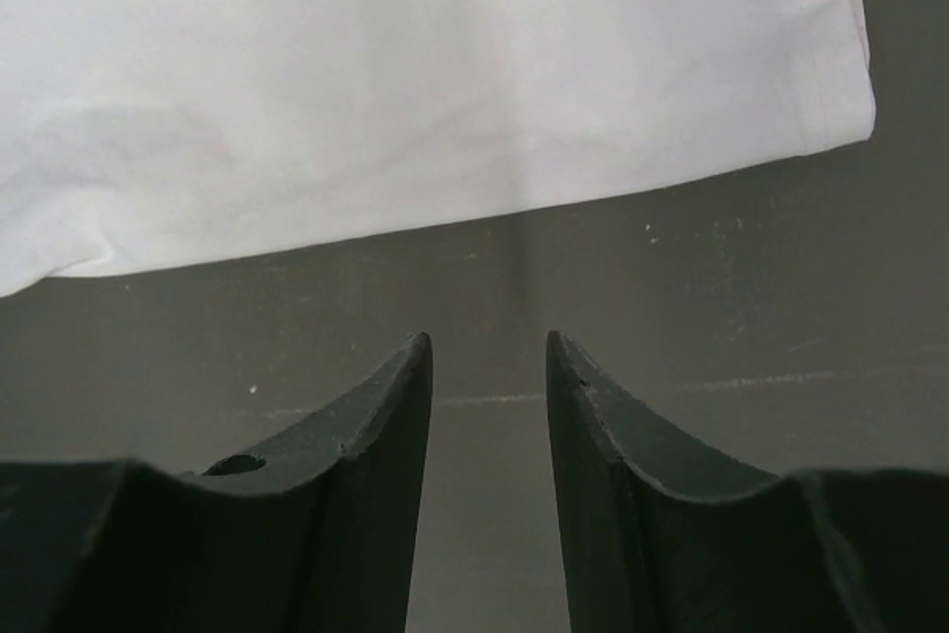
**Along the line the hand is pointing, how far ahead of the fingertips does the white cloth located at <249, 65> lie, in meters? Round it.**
0.12 m

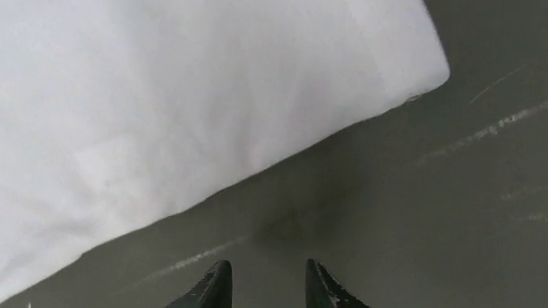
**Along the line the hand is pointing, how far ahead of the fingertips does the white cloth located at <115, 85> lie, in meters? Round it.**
0.06 m

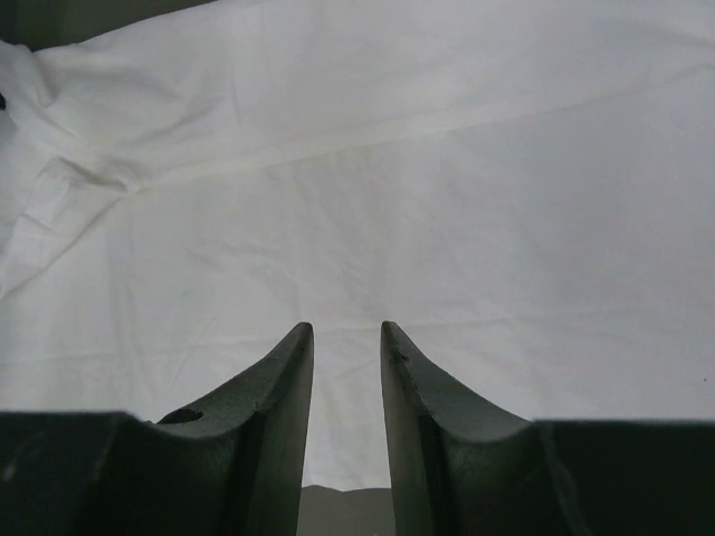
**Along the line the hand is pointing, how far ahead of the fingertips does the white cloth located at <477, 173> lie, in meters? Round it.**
0.13 m

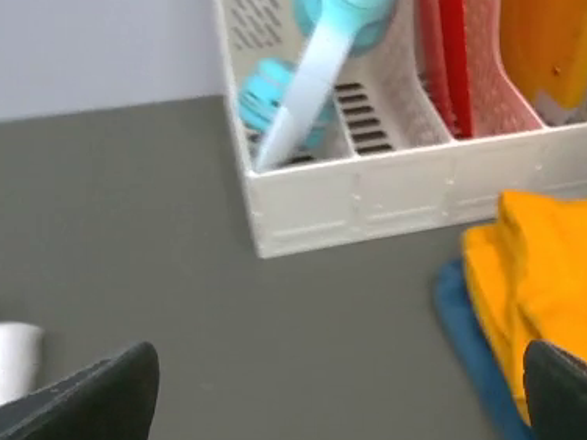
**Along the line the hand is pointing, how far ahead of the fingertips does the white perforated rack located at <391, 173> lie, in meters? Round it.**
0.29 m

